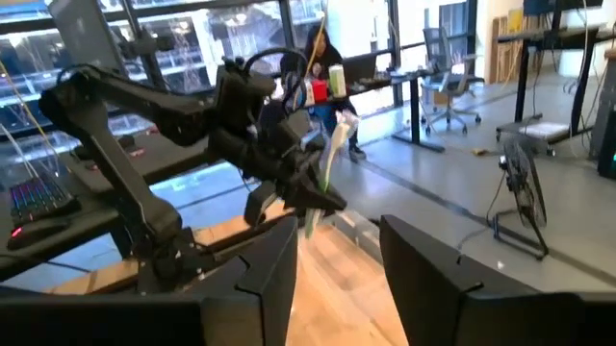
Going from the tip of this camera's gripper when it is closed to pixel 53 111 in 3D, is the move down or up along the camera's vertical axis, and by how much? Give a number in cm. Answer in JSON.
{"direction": "up", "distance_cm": 11.5}

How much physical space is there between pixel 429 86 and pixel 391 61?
0.978 metres

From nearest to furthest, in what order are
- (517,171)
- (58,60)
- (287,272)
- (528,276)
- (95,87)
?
(287,272) < (95,87) < (528,276) < (517,171) < (58,60)

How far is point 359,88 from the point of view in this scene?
253.2 cm

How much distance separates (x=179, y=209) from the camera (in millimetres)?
2864

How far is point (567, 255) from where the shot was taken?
1.645 m

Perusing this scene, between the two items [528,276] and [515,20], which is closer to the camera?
[528,276]

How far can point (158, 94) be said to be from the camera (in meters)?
0.459

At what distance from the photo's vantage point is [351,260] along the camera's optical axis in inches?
24.29

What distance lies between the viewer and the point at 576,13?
239.8 cm

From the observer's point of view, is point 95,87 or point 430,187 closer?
point 95,87

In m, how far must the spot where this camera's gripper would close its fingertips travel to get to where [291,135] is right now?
0.285

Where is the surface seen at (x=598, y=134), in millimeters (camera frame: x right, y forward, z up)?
(2247, 2430, 302)

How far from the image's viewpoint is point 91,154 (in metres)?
0.533

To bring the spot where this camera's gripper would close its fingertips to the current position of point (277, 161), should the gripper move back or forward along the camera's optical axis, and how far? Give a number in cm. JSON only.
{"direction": "forward", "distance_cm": 29.8}

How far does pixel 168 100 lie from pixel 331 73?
2.073 metres

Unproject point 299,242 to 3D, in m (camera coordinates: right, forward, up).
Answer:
(-0.031, 0.698, -0.158)

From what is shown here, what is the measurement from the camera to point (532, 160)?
1.691m

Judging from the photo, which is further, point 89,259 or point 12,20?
point 12,20

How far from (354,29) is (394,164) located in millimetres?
1974

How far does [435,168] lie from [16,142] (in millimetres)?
3904

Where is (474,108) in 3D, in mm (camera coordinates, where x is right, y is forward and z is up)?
(2158, 4140, 861)

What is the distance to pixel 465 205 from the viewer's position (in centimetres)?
222.5

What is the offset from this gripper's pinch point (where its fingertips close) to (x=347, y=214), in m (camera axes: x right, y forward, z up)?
(0.067, 0.600, -0.078)

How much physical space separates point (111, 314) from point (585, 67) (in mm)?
3302

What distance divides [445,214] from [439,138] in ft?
4.921

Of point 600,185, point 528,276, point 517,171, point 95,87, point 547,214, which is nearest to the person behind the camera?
point 95,87
